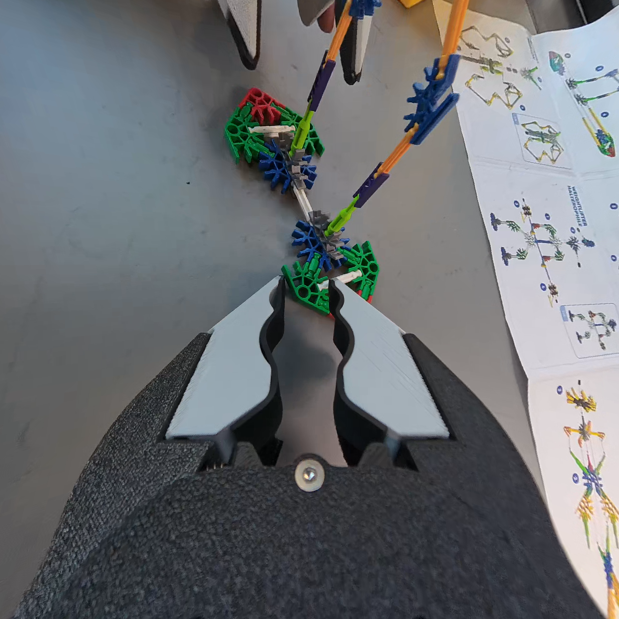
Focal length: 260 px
closer: the spot at pixel (x=2, y=295) or the spot at pixel (x=374, y=360): the spot at pixel (x=374, y=360)
viewer distance to the spot at pixel (x=34, y=295): 121 millimeters
depth at the spot at pixel (x=266, y=240): 160 millimeters
more distant of the spot at pixel (x=69, y=123) / the spot at pixel (x=564, y=98): the spot at pixel (x=564, y=98)
point-to-point distance the spot at pixel (x=616, y=468)–the spot at pixel (x=374, y=360): 270 millimeters
the spot at pixel (x=616, y=468) depth estimate: 202 millimeters
